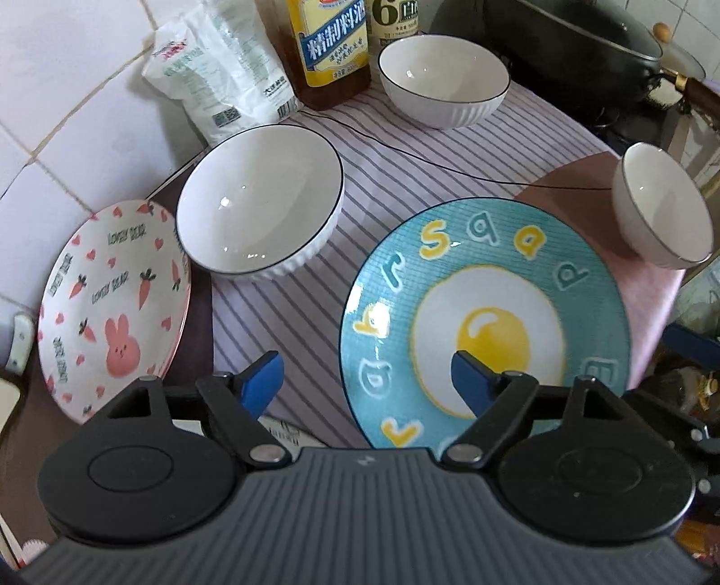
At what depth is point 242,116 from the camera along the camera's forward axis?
0.858 ft

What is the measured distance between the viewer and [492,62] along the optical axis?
26.1 cm

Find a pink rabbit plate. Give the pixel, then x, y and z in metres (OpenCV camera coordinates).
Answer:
(113, 306), at (-0.220, 0.013, 0.241)

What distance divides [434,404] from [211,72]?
1.001 feet

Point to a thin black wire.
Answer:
(428, 162)

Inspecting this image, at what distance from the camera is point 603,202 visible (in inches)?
9.99

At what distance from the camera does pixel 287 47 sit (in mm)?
257

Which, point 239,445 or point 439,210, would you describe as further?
point 439,210

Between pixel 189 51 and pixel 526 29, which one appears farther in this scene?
pixel 526 29

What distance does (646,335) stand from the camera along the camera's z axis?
212mm

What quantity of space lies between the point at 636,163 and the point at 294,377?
0.340 meters

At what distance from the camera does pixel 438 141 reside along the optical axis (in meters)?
0.286

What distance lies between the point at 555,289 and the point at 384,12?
0.308 meters

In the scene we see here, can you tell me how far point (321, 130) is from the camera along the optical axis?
0.995 feet

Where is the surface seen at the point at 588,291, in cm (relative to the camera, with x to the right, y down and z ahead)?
(16.4, 0.0, 21.0)

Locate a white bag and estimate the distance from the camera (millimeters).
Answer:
[216,72], 221 millimeters

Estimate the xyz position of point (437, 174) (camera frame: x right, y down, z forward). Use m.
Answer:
(0.063, -0.099, 0.272)

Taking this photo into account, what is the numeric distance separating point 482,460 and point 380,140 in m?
0.289

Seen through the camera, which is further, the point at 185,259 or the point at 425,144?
the point at 425,144

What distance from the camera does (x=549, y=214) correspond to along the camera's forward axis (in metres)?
0.217
